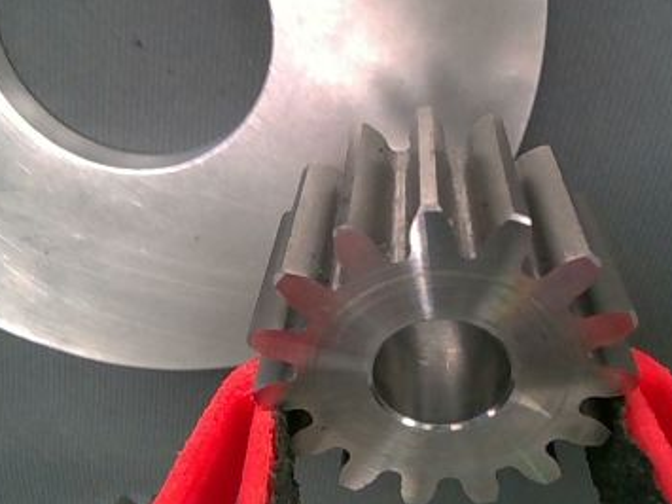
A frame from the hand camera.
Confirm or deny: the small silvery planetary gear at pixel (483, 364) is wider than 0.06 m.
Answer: Nope
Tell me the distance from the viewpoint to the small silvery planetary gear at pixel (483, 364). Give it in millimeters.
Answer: 83 mm
